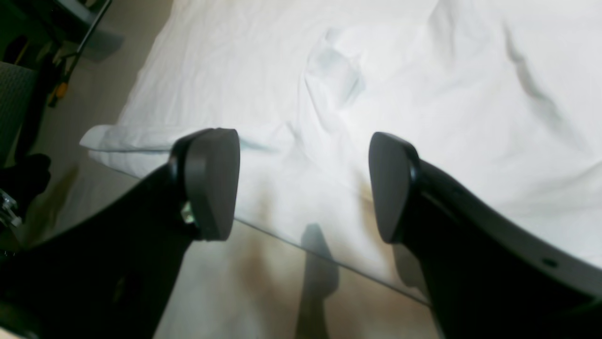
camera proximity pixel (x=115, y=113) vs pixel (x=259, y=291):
Pixel (x=259, y=291)
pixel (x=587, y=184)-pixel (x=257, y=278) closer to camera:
Pixel (x=587, y=184)
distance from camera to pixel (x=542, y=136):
152 mm
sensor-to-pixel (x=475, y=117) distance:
174 mm
